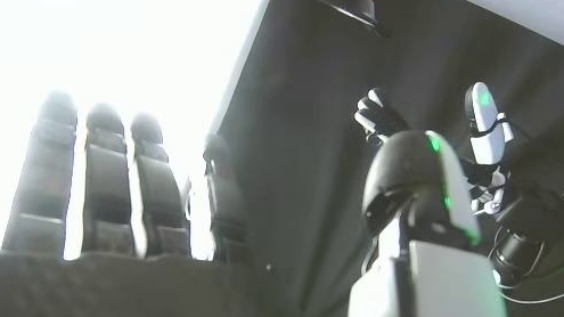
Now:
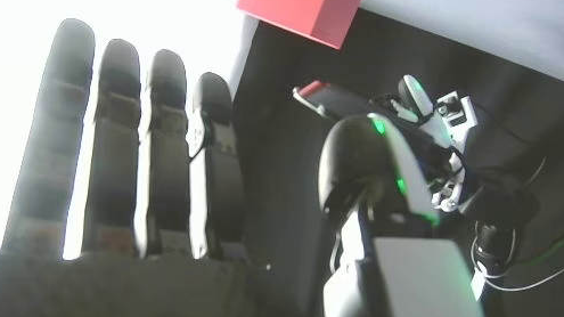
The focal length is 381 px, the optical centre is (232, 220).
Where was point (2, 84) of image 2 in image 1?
[7, 15]
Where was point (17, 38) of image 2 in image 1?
out of view
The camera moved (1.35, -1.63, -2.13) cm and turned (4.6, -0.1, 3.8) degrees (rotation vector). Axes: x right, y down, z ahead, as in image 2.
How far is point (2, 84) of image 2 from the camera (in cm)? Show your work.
In image 1: (7, 15)
Lens distortion: too large to triangulate
Depth by eye ≈ 50.2 cm
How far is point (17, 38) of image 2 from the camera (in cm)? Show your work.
In image 1: out of view, so can't triangulate
Depth by eye ≈ 49.8 cm
